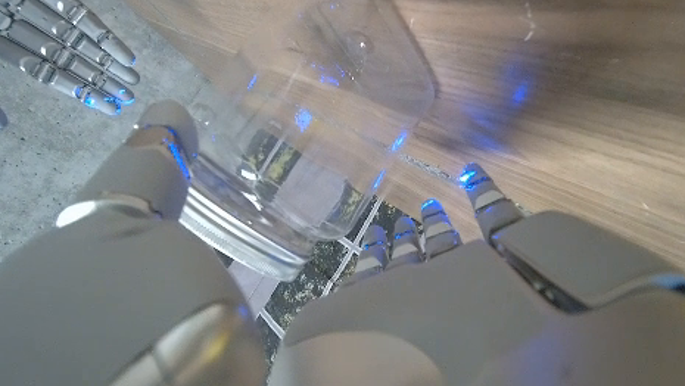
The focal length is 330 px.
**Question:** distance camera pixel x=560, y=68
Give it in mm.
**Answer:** 114

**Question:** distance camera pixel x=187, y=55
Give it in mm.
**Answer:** 735

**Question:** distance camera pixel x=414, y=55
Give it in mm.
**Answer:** 163

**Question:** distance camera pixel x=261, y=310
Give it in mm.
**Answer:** 690

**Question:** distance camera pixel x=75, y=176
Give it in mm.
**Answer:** 775

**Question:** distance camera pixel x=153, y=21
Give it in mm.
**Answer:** 653

